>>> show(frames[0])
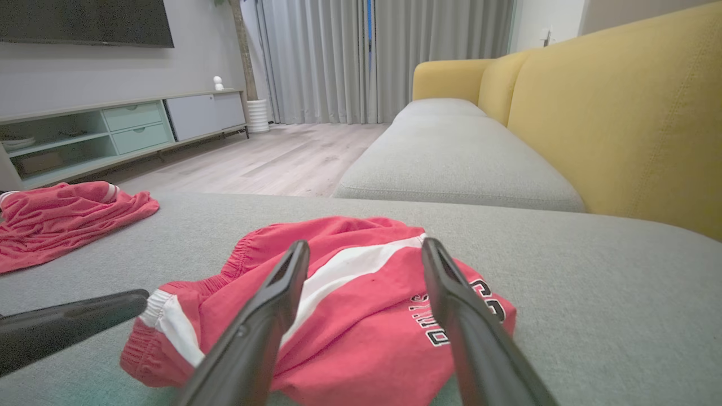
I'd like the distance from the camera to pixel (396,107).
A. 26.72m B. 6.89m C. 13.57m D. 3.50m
D. 3.50m
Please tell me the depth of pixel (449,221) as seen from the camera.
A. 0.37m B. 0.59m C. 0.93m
A. 0.37m
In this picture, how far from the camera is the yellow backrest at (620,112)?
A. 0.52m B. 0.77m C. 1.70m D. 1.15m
A. 0.52m
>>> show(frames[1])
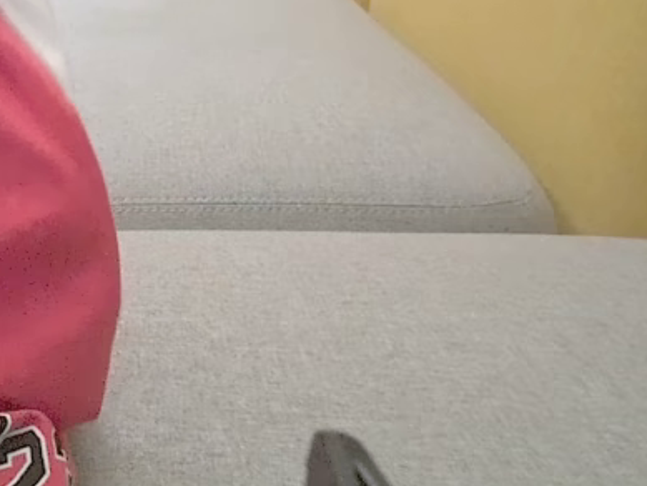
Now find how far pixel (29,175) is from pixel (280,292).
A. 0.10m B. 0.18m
B. 0.18m
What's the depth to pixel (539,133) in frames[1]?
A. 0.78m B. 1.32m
A. 0.78m
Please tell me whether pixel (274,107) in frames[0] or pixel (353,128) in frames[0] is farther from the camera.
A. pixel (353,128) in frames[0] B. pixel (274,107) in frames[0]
B. pixel (274,107) in frames[0]
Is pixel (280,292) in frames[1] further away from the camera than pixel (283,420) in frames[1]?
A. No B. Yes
B. Yes
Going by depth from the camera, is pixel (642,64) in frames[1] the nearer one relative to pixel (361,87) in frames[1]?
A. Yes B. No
A. Yes
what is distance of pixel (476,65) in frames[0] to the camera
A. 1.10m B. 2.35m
B. 2.35m
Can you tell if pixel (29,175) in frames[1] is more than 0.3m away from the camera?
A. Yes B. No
B. No
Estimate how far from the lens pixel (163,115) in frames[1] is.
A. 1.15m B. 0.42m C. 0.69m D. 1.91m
C. 0.69m
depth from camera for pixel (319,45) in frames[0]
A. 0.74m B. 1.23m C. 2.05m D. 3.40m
D. 3.40m
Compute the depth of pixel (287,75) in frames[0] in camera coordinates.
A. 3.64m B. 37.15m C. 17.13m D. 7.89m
A. 3.64m
